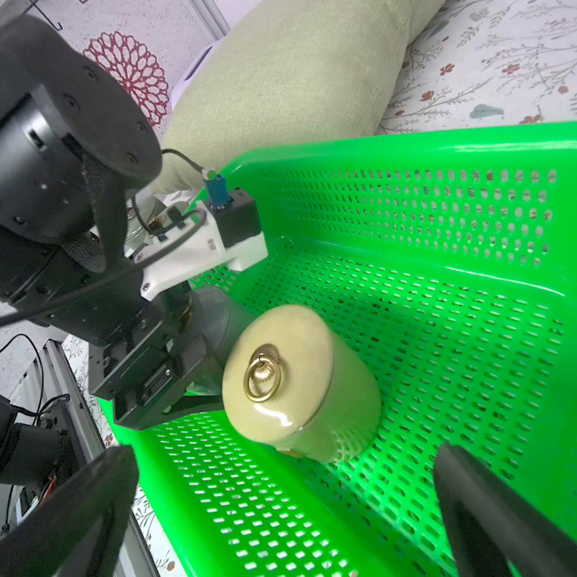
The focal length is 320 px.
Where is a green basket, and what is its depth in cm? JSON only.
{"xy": [524, 267], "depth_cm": 21.6}
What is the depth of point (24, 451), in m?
0.387
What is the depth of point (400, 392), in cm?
23.9
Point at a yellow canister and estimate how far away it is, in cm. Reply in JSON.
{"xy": [299, 389], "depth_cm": 17.1}
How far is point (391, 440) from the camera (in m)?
0.224
